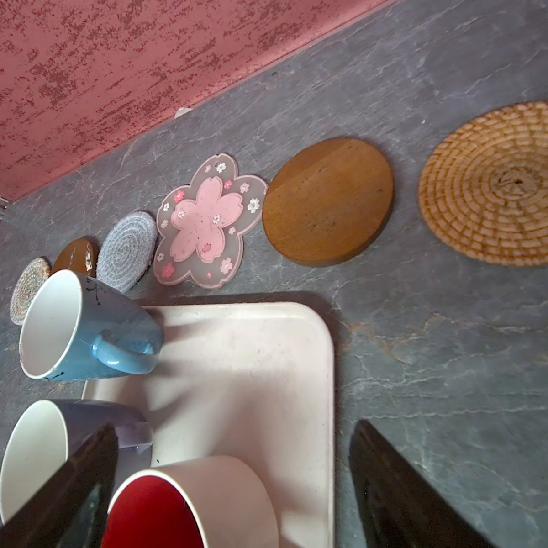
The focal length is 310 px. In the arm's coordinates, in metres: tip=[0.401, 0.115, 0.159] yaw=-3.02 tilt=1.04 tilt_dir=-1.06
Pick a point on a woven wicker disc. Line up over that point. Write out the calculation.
Woven wicker disc: pixel (537, 183)
Where the gripper would land: (351, 439)
Gap right in the picture ≈ 0.135 m
Gap up in the picture ≈ 0.133 m
Picture right, in the arm's axes = (cos(yaw), sin(yaw)) = (cos(-3.02), sin(-3.02)) = (-0.993, -0.121)
Picture up, in the arm's axes = (-sin(yaw), cos(yaw)) = (0.121, -0.993)
Move = gap right · picture right + gap up · picture up = 0.135 · (-0.993, -0.121) + 0.133 · (0.121, -0.993) = (-0.118, -0.148) m
New position = tip + move = (0.401, 0.115) + (-0.118, -0.148) = (0.283, -0.033) m
Distance to move = √((-0.118)² + (-0.148)²) = 0.189 m
Lined up before moving (within 0.02 m)? 0.189 ≥ 0.02, so no
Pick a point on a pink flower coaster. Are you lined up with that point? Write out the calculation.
Pink flower coaster: pixel (208, 212)
Where the gripper would land: (351, 439)
Gap right in the picture ≈ -0.115 m
Gap up in the picture ≈ 0.207 m
Picture right, in the arm's axes = (cos(yaw), sin(yaw)) = (cos(-3.02), sin(-3.02)) = (-0.993, -0.121)
Picture up, in the arm's axes = (-sin(yaw), cos(yaw)) = (0.121, -0.993)
Move = gap right · picture right + gap up · picture up = -0.115 · (-0.993, -0.121) + 0.207 · (0.121, -0.993) = (0.139, -0.192) m
New position = tip + move = (0.401, 0.115) + (0.139, -0.192) = (0.540, -0.077) m
Distance to move = √(0.139² + (-0.192)²) = 0.237 m
Lined up (within 0.02 m)? 0.237 ≥ 0.02, so no
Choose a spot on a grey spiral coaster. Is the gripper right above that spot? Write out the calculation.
Grey spiral coaster: pixel (129, 244)
Where the gripper would land: (351, 439)
Gap right in the picture ≈ -0.236 m
Gap up in the picture ≈ 0.204 m
Picture right, in the arm's axes = (cos(yaw), sin(yaw)) = (cos(-3.02), sin(-3.02)) = (-0.993, -0.121)
Picture up, in the arm's axes = (-sin(yaw), cos(yaw)) = (0.121, -0.993)
Move = gap right · picture right + gap up · picture up = -0.236 · (-0.993, -0.121) + 0.204 · (0.121, -0.993) = (0.259, -0.174) m
New position = tip + move = (0.401, 0.115) + (0.259, -0.174) = (0.660, -0.059) m
Distance to move = √(0.259² + (-0.174)²) = 0.312 m
Lined up (within 0.02 m)? 0.312 ≥ 0.02, so no
